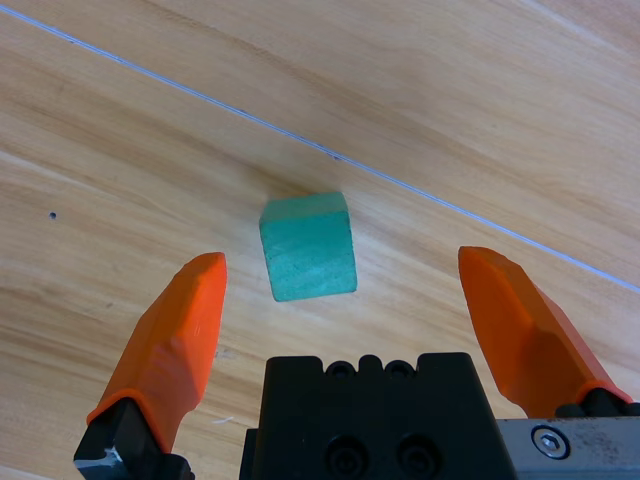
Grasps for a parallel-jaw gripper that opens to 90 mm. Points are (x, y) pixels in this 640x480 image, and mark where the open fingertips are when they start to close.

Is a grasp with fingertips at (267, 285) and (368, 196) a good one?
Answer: Yes

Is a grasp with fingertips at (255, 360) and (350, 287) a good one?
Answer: No

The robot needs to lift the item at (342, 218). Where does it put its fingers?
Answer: [[250, 245], [369, 228]]

